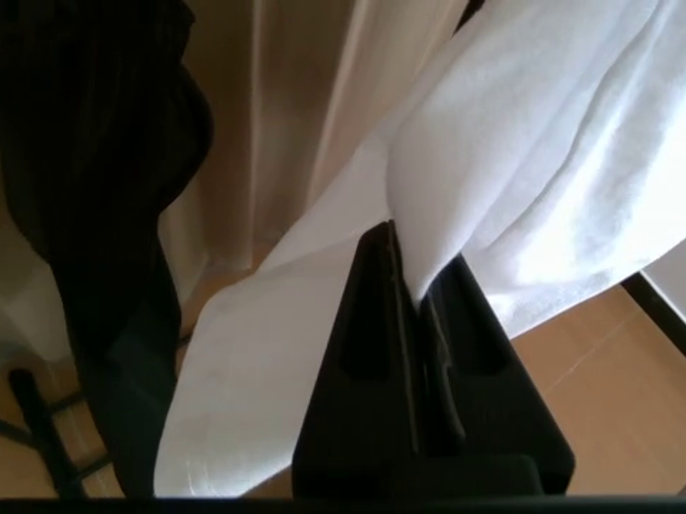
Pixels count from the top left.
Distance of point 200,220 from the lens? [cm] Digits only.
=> 109.9
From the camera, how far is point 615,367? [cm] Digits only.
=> 140.1
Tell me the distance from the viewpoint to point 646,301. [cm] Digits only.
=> 152.1
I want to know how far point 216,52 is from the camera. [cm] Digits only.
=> 71.4
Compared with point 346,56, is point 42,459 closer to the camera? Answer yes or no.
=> no
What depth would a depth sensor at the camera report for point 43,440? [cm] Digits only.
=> 106.9
